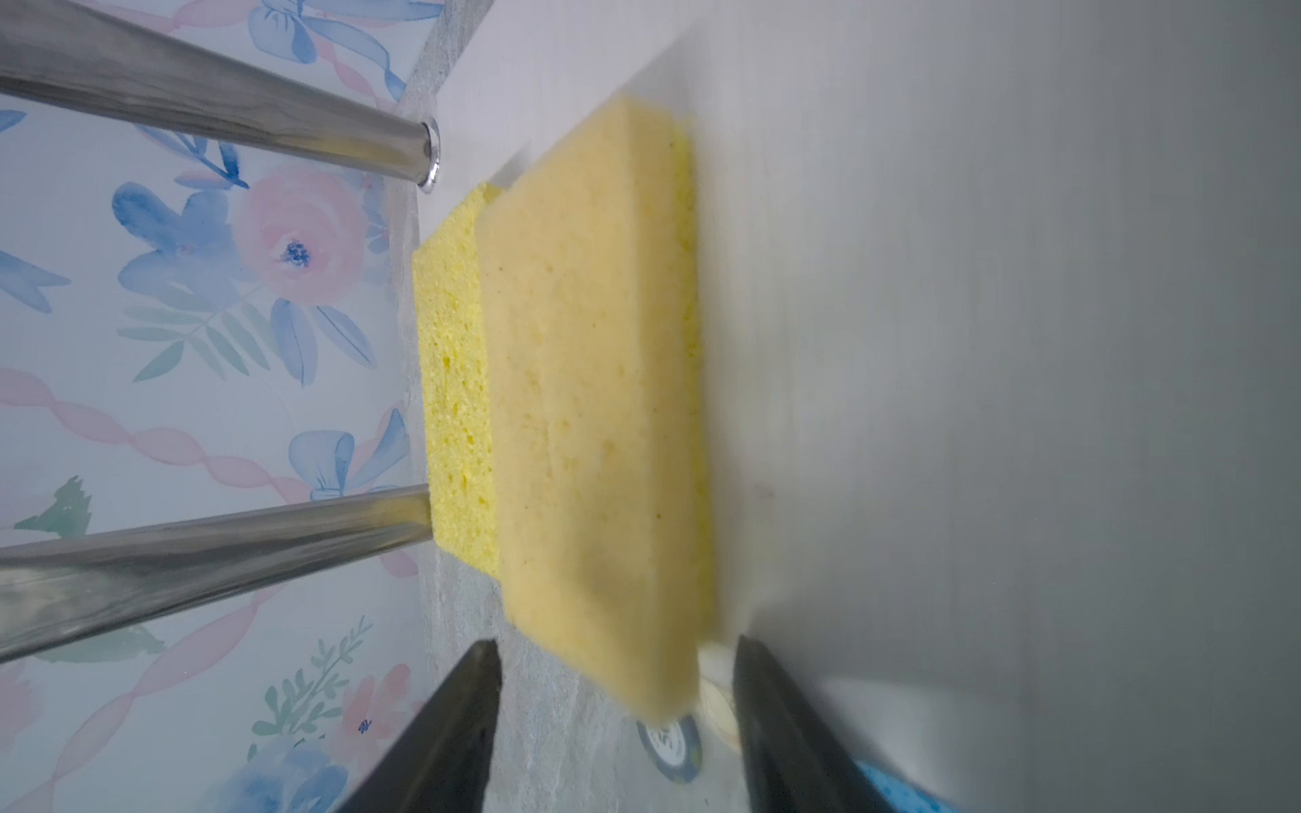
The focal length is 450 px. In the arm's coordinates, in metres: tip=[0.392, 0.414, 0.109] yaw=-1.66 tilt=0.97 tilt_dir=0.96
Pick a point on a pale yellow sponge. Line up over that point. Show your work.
Pale yellow sponge: at (589, 232)
Where the gripper would land: (630, 657)
Error right in the picture ~ -0.009 m
Error up in the picture ~ 0.086 m
Picture right, in the arm's axes = (cos(yaw), sin(yaw)) = (cos(-1.66), sin(-1.66)) = (-0.089, -0.996)
Picture up, in the arm's axes = (-sin(yaw), cos(yaw)) = (0.996, -0.089)
Move = error right * picture right + error up * picture up = -0.009 * (-0.089, -0.996) + 0.086 * (0.996, -0.089) = (0.086, 0.001) m
Target = tip + move = (0.392, 0.414) + (0.086, 0.001) = (0.478, 0.415) m
Length of the move = sqrt(0.086**2 + 0.001**2) = 0.086 m
Lined up to begin with (within 0.02 m)? 0.086 >= 0.02, so no
